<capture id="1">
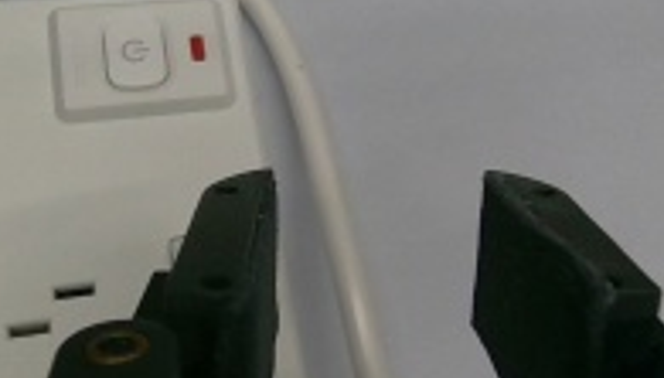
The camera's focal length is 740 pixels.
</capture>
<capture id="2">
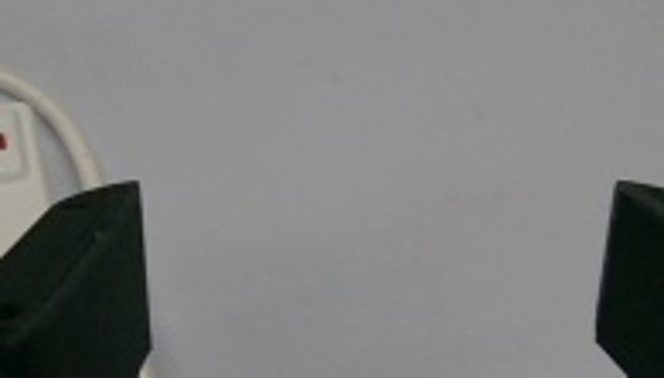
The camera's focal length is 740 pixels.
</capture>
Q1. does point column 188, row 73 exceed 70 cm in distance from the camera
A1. No.

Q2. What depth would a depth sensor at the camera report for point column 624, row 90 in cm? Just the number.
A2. 35.4

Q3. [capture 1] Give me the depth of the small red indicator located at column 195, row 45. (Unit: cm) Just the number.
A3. 16.9

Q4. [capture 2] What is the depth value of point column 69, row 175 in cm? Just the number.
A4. 26.0

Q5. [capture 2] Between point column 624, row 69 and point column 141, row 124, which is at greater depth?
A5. point column 624, row 69

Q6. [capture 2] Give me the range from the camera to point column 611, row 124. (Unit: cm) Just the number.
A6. 33.8

